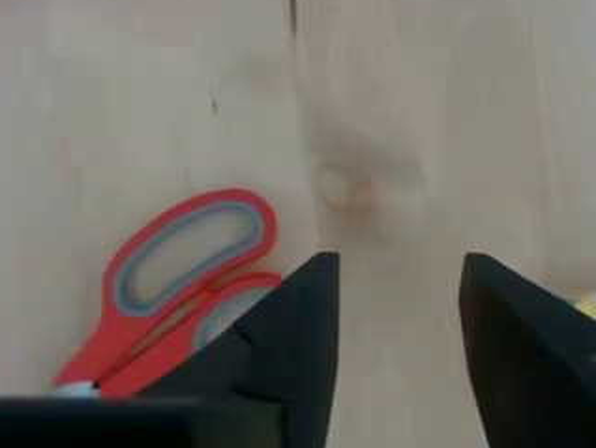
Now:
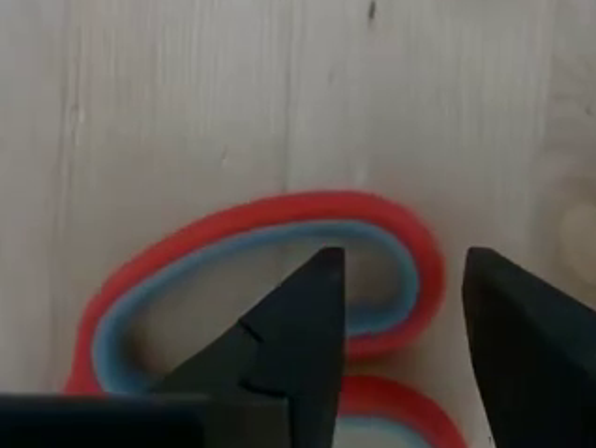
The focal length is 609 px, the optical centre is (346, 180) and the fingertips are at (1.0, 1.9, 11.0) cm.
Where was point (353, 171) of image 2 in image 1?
[222, 176]
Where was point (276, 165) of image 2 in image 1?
[185, 181]
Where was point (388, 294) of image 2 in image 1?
[248, 233]
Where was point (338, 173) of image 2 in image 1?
[216, 179]
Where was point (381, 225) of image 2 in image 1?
[244, 202]
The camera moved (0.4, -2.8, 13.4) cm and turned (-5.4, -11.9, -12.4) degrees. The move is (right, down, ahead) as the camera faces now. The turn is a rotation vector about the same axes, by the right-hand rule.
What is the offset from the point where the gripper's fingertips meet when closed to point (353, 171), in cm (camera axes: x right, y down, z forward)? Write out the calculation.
Match in image 1: (222, 176)
Lens distortion: small
Without the rotation = (222, 176) rotated by (5.4, 11.9, 12.4) degrees = (359, 107)
Shift in y = 107 - 171 = -64 px
Pixels from centre = 107 - 180 = -73 px
Depth = (focal length * move down - pixels from centre * move ahead) / shift = (609 * (-2.8) - (-73) * 13.4) / (-64) = (-1705.2 - (-978.2)) / (-64) = -727 / (-64) = 11.4 cm
Right of the camera = (x - centre x) * depth / focal length = (353 - 346) * 11.4 / 609 = 0.1 cm
Down from the camera = (y - centre y) * depth / focal length = (171 - 180) * 11.4 / 609 = -0.2 cm
From the fingertips = (right, down, depth) - fingertips = (0.1, -0.2, 11.4) - (1.0, 1.9, 11.0) = (-0.9, -2.1, 0.4) cm
Between the fingers? no
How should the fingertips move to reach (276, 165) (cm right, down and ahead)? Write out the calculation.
Match in image 1: (185, 181)
Lens distortion: small
Without the rotation = (185, 181) rotated by (5.4, 11.9, 12.4) degrees = (323, 104)
Shift in y = 104 - 165 = -61 px
Pixels from centre = 104 - 180 = -76 px
Depth = (focal length * move down - pixels from centre * move ahead) / shift = (609 * (-2.8) - (-76) * 13.4) / (-61) = (-1705.2 - (-1018.4)) / (-61) = -686.8 / (-61) = 11.3 cm
Right of the camera = (x - centre x) * depth / focal length = (276 - 346) * 11.3 / 609 = -1.3 cm
Down from the camera = (y - centre y) * depth / focal length = (165 - 180) * 11.3 / 609 = -0.3 cm
From the fingertips = (right, down, depth) - fingertips = (-1.3, -0.3, 11.3) - (1.0, 1.9, 11.0) = (-2.3, -2.2, 0.3) cm
Between the fingers? no
